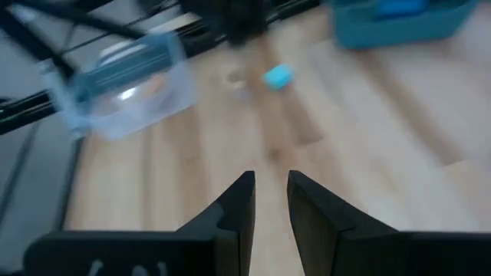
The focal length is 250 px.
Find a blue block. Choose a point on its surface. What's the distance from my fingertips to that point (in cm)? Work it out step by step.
Where the fingertips would meet: at (272, 184), depth ≈ 10.9 cm
Blue block: at (278, 77), depth ≈ 38.8 cm
Ahead = object depth − fingertip depth = 38.8 − 10.9 = 27.9 cm
Right of the fingertips ≈ 3.7 cm
Down from the fingertips ≈ -11.9 cm
Straight-line distance = √(ahead² + right² + down²) = √(27.9² + 3.7² + (-11.9)²) = 30.6 cm
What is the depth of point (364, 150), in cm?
30.6
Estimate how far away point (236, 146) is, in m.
0.363
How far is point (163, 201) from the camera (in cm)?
34.7
